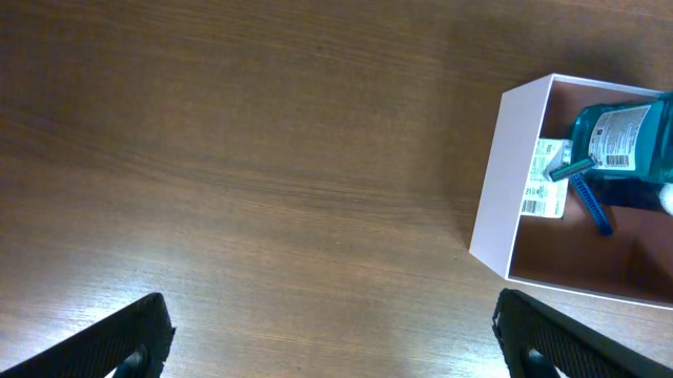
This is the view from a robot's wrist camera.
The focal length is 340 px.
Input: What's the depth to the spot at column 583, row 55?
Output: 38.4 cm
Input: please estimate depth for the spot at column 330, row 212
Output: 40.6 cm
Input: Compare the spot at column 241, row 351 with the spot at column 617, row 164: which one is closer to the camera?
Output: the spot at column 617, row 164
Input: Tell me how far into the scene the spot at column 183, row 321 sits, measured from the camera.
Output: 42.1 cm
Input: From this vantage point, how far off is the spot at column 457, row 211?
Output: 40.3 cm
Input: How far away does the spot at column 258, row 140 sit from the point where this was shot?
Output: 39.9 cm
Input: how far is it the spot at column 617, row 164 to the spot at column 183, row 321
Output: 50.1 cm
